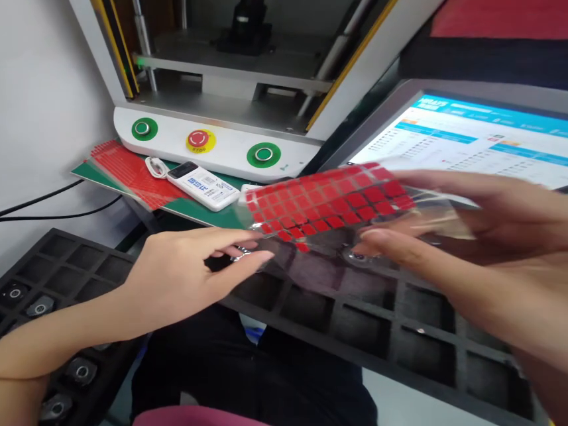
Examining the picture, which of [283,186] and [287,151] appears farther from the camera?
[287,151]

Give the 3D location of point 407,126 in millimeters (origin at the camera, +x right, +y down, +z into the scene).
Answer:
(142, -144, 368)

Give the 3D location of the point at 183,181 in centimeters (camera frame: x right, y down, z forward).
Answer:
(-17.4, -8.1, 36.3)

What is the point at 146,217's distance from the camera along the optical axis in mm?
637

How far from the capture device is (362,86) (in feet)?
1.087

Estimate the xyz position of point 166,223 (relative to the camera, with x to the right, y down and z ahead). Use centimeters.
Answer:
(-40.9, 5.0, 69.1)

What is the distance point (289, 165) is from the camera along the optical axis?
1.387 feet

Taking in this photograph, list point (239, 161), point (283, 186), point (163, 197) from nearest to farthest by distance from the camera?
point (283, 186) → point (163, 197) → point (239, 161)

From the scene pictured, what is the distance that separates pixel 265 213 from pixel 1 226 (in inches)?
25.90

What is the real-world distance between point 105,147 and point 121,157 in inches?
2.62

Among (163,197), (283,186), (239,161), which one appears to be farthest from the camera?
(239,161)

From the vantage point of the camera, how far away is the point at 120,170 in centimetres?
36.2

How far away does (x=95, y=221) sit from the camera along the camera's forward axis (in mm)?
523

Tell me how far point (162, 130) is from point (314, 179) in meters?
0.379

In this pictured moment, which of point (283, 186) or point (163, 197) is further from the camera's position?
point (163, 197)

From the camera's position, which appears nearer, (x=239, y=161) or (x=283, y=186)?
(x=283, y=186)

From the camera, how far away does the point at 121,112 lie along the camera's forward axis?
1.165ft

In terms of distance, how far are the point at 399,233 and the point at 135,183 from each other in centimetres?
40.8

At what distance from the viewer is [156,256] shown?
118 mm

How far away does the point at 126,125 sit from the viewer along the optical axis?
0.360 meters

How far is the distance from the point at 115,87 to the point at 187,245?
17.96 inches

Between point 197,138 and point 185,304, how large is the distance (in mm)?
370

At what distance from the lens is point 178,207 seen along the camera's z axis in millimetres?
360
